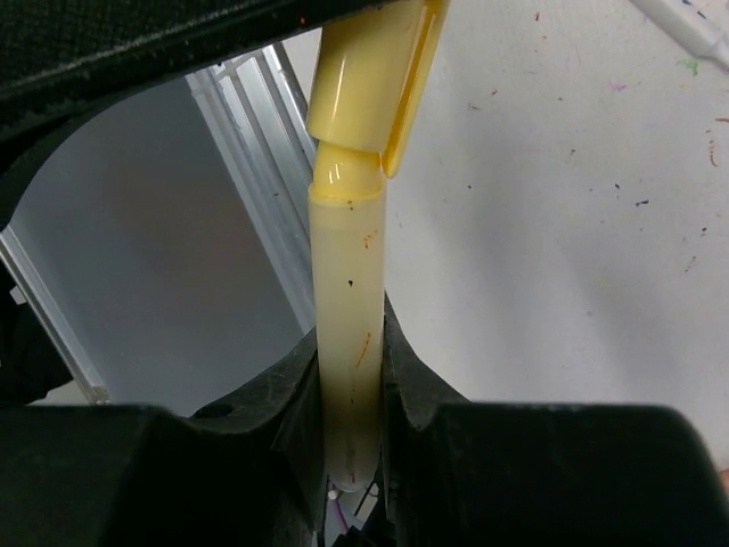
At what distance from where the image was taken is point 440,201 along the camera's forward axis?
300 mm

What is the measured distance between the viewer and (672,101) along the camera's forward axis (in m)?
0.22

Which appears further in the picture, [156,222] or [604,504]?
[156,222]

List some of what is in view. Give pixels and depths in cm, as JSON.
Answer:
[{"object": "yellow pen", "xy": [347, 285], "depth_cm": 8.6}]

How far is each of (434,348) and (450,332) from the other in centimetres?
2.1

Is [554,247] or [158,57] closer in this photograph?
[158,57]

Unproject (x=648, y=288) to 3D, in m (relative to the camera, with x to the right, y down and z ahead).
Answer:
(0.162, 0.010, 0.261)

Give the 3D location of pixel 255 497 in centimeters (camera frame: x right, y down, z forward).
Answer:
(-1.5, 2.9, 5.7)

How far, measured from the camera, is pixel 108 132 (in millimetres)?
422

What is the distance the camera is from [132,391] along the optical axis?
0.61 meters

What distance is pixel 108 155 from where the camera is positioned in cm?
43.5

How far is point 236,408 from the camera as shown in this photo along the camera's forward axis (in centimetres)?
7.4

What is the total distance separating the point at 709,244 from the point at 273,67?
0.963 ft

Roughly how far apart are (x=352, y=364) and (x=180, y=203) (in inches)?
14.69

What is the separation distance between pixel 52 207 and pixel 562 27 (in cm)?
55.8

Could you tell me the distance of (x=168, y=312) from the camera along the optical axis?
49.3 centimetres

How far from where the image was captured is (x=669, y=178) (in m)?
0.23

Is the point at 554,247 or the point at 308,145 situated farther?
the point at 308,145
